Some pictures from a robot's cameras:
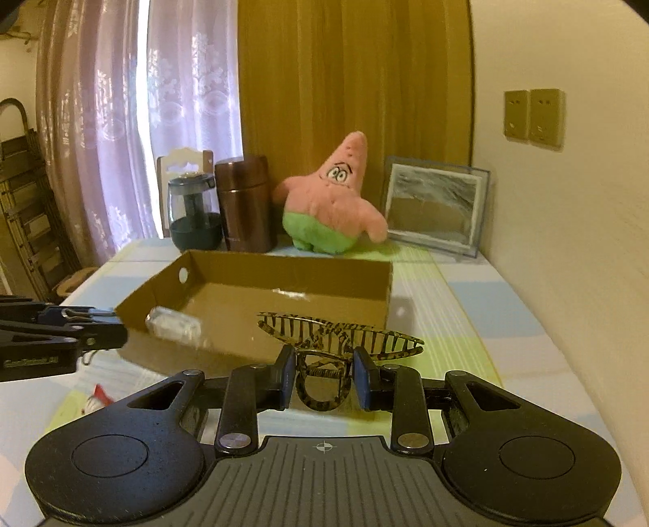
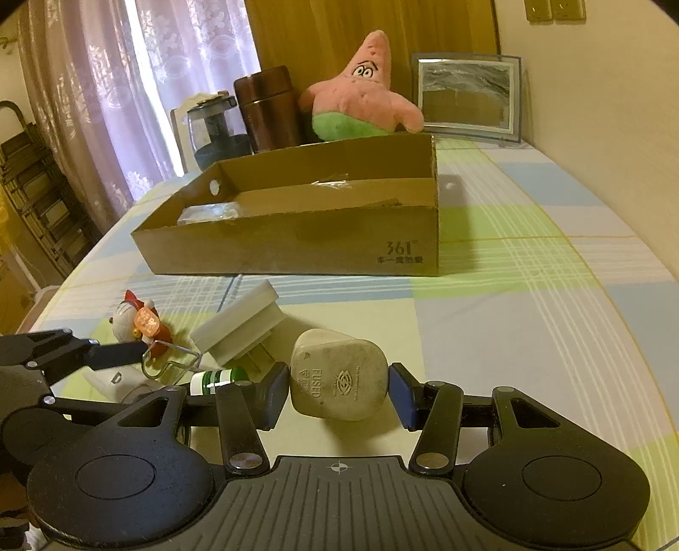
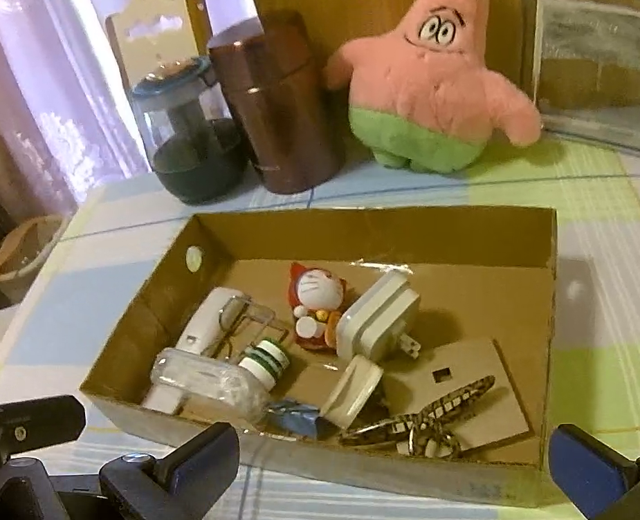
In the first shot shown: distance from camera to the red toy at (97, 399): 8.7 in
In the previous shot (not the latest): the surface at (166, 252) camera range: 12.3 in
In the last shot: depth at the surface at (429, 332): 15.3 in
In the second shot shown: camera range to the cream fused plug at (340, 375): 5.2 in
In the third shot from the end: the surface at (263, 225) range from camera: 23.1 in
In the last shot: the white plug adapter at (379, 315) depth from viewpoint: 13.5 in
